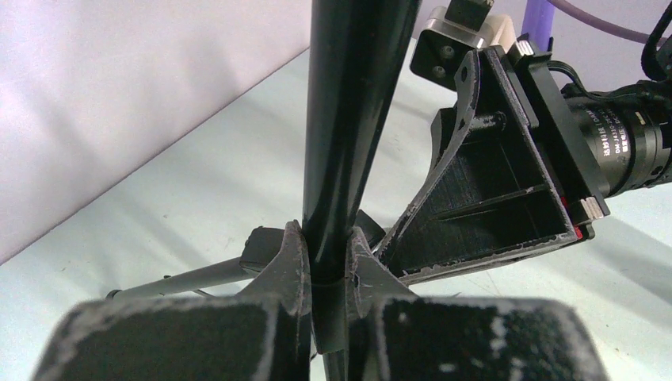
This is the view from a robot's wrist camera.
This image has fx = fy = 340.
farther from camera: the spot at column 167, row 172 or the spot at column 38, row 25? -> The spot at column 167, row 172 is further.
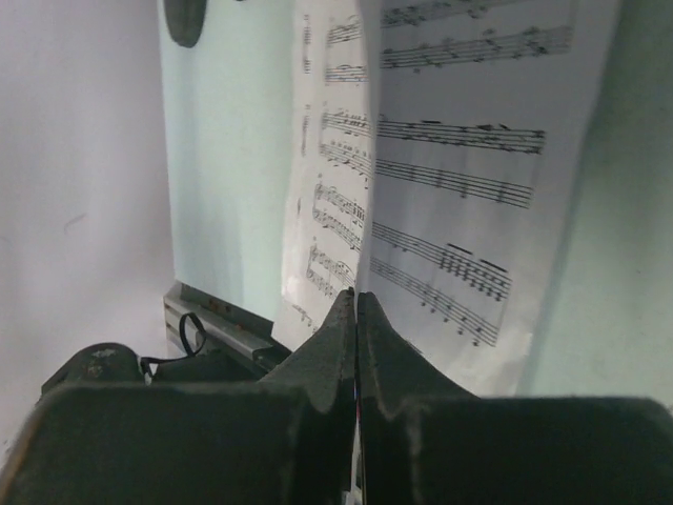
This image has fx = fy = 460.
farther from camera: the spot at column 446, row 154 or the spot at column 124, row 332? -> The spot at column 124, row 332 is further.
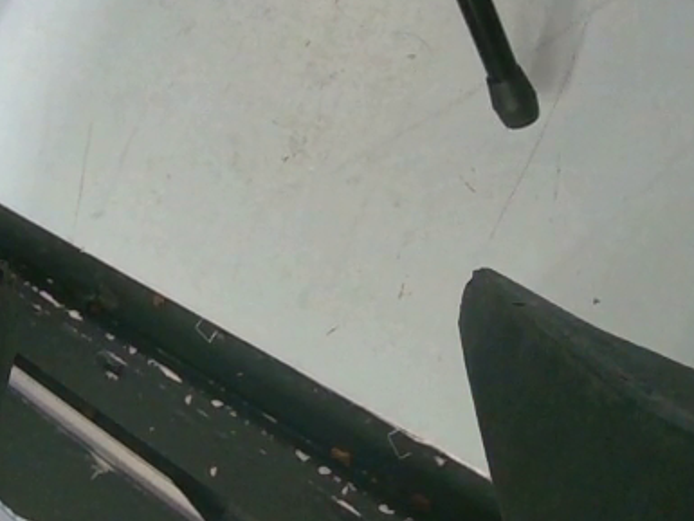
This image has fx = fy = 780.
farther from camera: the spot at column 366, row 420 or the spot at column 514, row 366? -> The spot at column 366, row 420 is further.
